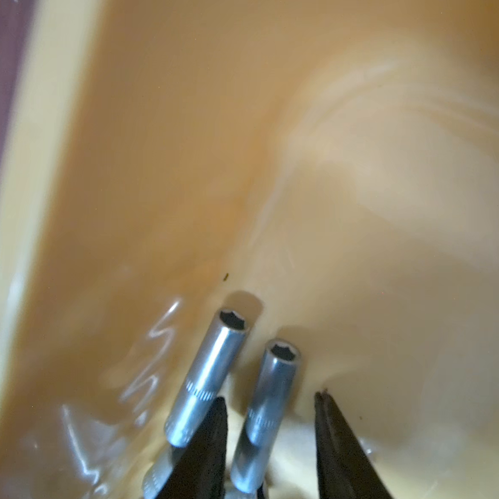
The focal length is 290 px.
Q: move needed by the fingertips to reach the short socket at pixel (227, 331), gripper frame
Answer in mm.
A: Left: 16 millimeters, up: 28 millimeters, forward: 6 millimeters.
